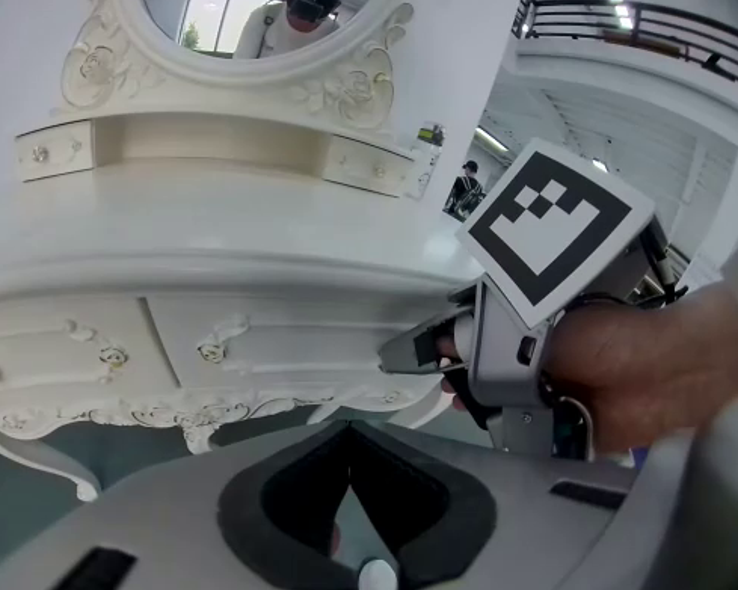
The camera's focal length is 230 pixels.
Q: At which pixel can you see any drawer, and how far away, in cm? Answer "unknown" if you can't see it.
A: (302, 338), 18.4 cm
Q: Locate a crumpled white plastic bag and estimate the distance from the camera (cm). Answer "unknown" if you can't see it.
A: unknown
